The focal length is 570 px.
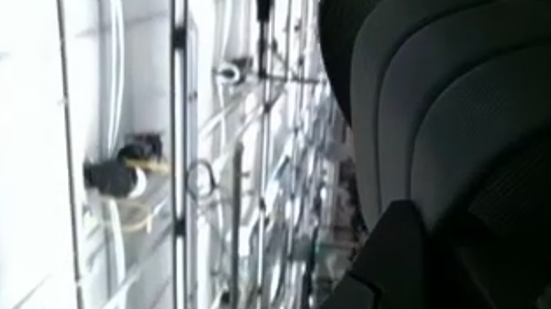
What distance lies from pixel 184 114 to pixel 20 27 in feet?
3.302

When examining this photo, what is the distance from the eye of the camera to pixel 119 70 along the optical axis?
14.369 ft

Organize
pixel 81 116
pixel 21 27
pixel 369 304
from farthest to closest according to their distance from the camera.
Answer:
pixel 81 116 → pixel 21 27 → pixel 369 304

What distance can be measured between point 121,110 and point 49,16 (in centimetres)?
102.9

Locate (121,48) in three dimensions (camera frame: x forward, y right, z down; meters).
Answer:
(4.340, -1.091, -0.780)

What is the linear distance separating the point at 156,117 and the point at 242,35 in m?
0.996

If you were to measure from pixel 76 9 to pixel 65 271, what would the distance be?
1.692 metres

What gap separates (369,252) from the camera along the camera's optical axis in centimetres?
8.2

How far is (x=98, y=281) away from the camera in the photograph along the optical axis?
436.8cm

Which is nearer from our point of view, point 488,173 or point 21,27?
point 488,173

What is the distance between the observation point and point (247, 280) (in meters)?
5.851

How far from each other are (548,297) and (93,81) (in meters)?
4.225

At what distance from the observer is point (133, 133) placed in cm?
469.9

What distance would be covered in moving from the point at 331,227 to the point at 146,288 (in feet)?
6.397

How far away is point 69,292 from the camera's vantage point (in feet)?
13.308

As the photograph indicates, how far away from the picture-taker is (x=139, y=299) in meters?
4.948

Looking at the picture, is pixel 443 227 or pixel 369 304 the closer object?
pixel 369 304

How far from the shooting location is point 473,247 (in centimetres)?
8.1

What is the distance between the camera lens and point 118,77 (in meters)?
4.373

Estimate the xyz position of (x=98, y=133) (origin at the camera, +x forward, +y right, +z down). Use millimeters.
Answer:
(4217, -1199, -152)

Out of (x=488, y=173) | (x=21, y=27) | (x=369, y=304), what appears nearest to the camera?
(x=369, y=304)

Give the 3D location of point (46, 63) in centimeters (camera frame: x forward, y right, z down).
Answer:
(360.8, -132.6, -54.3)

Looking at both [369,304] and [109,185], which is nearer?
[369,304]
